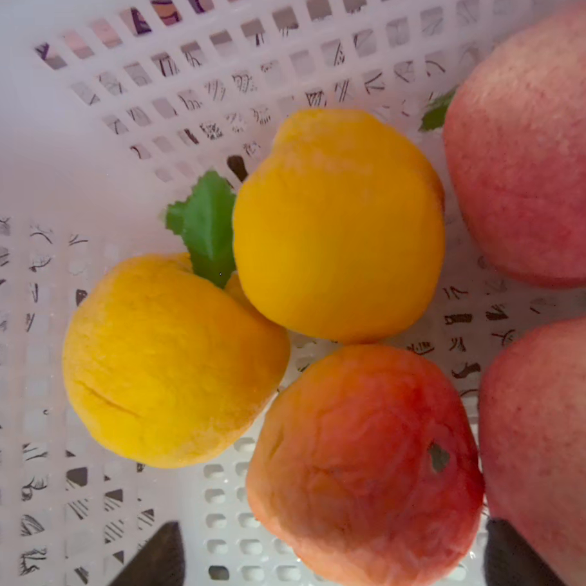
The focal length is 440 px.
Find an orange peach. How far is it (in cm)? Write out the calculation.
Position in the image: (366, 489)
Opposite edges: (297, 554), (453, 389)
Size in pixels = √((453 − 297)² + (554 − 389)²) = 227 px
Physical size ≈ 6.0 cm
Distance = focal length × physical size / size in pixels = 440 × 6.0 / 227 = 11.6 cm
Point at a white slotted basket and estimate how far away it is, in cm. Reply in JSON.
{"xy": [49, 116], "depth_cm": 15.0}
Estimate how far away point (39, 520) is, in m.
0.14
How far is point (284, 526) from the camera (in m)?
0.12
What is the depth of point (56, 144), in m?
0.15
